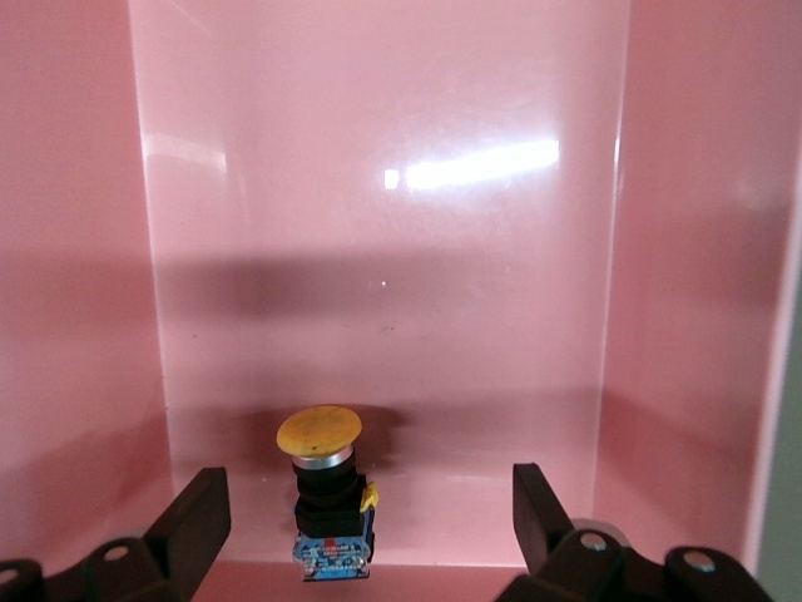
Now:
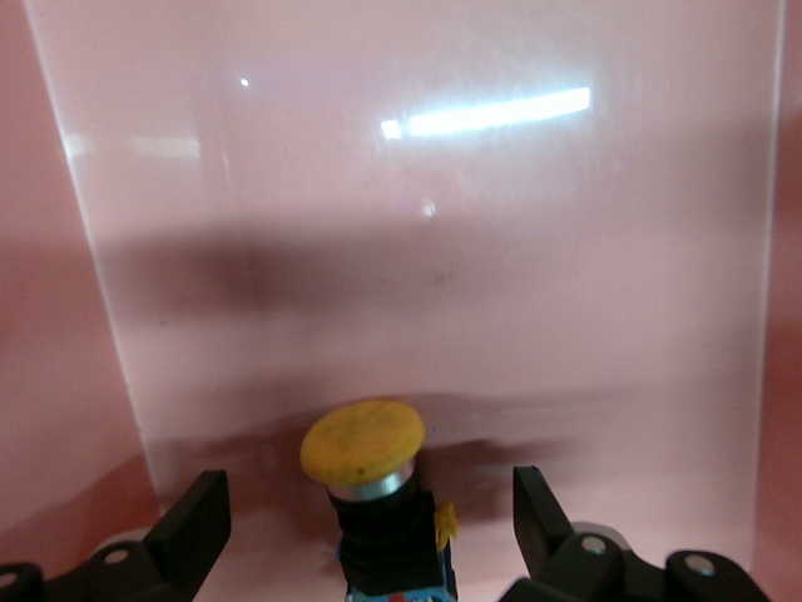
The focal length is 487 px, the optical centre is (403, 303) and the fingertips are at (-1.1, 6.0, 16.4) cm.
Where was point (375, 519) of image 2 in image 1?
[321, 484]
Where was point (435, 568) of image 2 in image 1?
[357, 523]
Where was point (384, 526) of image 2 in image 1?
[326, 489]
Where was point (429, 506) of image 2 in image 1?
[360, 482]
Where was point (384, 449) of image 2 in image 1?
[331, 436]
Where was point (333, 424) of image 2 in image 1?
[302, 418]
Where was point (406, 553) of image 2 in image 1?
[339, 510]
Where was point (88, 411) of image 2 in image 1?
[135, 384]
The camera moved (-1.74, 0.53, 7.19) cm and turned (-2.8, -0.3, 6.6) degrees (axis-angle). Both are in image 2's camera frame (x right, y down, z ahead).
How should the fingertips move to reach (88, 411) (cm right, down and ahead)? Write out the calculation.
Same point in image 1: (135, 384)
Lens distortion: small
Without the rotation = (135, 384) rotated by (2.8, 0.3, -6.6) degrees = (150, 389)
Parallax in x = 150 - 88 = 62 px
Pixels from centre = 150 - 403 = -253 px
Depth = (focal length * move right - pixels from centre * move ahead) / parallax = (487 * (-1.74) - (-253) * 7.19) / 62 = (-847.38 - (-1819.07)) / 62 = 971.69 / 62 = 15.7 cm
Right of the camera ~ -10.3 cm
Down from the camera ~ 3.6 cm
Offset = (right, down, depth) - fingertips = (-10.3, 3.6, 15.7) - (-1.1, 6.0, 16.4) = (-9.2, -2.4, -0.7) cm
Would closing now pinch that exact spot? no
